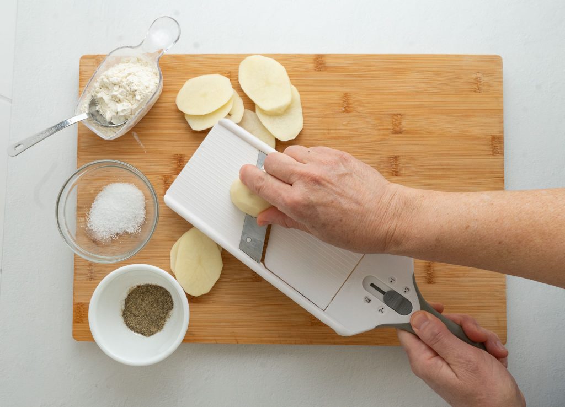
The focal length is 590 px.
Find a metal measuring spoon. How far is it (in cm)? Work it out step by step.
Position in the image: (61, 126)
Opposite edges: (8, 149), (126, 120)
Apparent size = √((126 - 8)² + (149 - 120)²) = 122 px
Actual size ≈ 12.0 cm
Distance from the camera = focal length × actual size / apparent size = 590 × 12.0 / 122 = 58.0 cm
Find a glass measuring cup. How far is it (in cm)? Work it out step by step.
Position in the image: (141, 51)
Opposite edges: (92, 130), (171, 17)
Apparent size = √((171 - 92)² + (130 - 17)²) = 138 px
Actual size ≈ 13.8 cm
Distance from the camera = focal length × actual size / apparent size = 590 × 13.8 / 138 = 59.0 cm
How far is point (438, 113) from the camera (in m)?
0.604
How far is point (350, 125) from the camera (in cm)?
60.2
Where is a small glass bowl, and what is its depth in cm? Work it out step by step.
Position in the image: (81, 206)
Opposite edges: (101, 161), (104, 262)
Apparent size = √((104 - 101)² + (262 - 161)²) = 101 px
Actual size ≈ 10.3 cm
Distance from the camera = focal length × actual size / apparent size = 590 × 10.3 / 101 = 60.2 cm
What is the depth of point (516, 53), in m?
0.640
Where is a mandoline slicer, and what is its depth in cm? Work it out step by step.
Position in the image: (296, 250)
Opposite edges: (185, 166), (483, 347)
Apparent size = √((483 - 185)² + (347 - 166)²) = 349 px
Actual size ≈ 32.9 cm
Distance from the camera = focal length × actual size / apparent size = 590 × 32.9 / 349 = 55.6 cm
